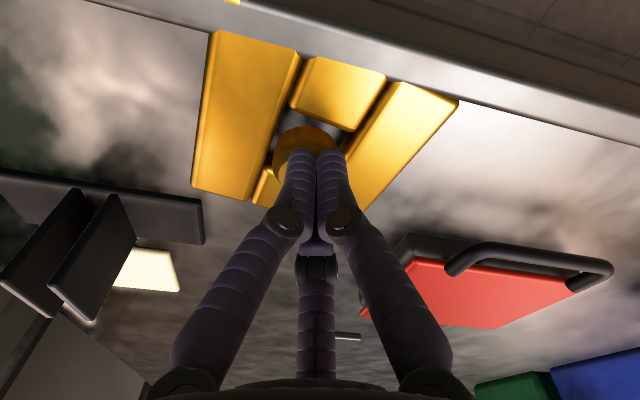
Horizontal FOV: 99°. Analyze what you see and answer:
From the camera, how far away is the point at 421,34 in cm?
14.1

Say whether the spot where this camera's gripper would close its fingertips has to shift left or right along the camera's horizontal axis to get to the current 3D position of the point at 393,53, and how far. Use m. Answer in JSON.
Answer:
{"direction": "right", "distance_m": 0.033}

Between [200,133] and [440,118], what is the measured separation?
0.412 feet

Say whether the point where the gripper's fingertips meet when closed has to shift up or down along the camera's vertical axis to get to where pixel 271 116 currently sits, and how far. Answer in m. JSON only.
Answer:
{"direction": "up", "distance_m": 0.032}

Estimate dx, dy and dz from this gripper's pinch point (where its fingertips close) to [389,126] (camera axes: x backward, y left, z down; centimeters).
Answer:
(-1.4, -3.8, -2.8)

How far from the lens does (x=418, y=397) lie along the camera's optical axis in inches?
1.45

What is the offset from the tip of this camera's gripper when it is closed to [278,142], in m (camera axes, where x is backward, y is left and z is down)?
(-0.016, 0.021, -0.020)

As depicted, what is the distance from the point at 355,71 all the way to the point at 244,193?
0.103 metres

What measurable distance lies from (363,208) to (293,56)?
10.9cm

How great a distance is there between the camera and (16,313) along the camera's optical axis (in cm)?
198.4

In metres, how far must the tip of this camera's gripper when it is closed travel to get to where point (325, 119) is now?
0.033

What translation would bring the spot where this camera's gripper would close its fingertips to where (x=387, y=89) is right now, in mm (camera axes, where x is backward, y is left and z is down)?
(-1, -33, -42)

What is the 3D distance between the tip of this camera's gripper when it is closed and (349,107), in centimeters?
3.9

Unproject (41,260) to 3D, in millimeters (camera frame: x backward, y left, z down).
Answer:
(-168, 170, 37)

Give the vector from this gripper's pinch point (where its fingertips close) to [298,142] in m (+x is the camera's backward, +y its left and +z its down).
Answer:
(-0.005, 0.009, -0.018)

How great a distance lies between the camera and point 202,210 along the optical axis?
0.218 m

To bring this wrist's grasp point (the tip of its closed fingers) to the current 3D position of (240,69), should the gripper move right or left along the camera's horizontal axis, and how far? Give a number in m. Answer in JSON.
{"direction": "left", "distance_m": 0.034}

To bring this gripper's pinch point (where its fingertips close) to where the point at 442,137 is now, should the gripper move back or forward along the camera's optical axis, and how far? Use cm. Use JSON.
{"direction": "forward", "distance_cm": 4.0}

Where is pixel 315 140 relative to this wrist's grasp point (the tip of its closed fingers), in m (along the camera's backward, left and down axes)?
(-0.007, 0.001, -0.019)

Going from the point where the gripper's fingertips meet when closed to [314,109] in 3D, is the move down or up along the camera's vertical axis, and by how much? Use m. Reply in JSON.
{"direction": "up", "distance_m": 0.035}
